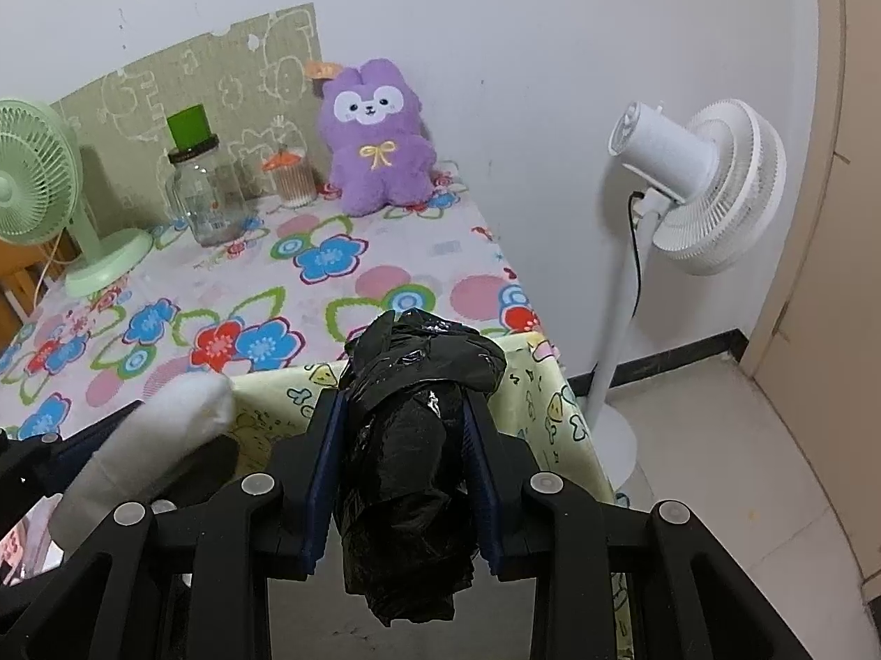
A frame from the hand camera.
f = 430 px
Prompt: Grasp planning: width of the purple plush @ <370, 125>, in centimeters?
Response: 12.1 cm

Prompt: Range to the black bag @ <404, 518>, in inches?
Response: 3.4 in

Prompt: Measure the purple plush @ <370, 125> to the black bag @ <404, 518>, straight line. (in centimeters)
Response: 49.1 cm

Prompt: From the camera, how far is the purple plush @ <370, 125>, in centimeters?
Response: 50.3 cm

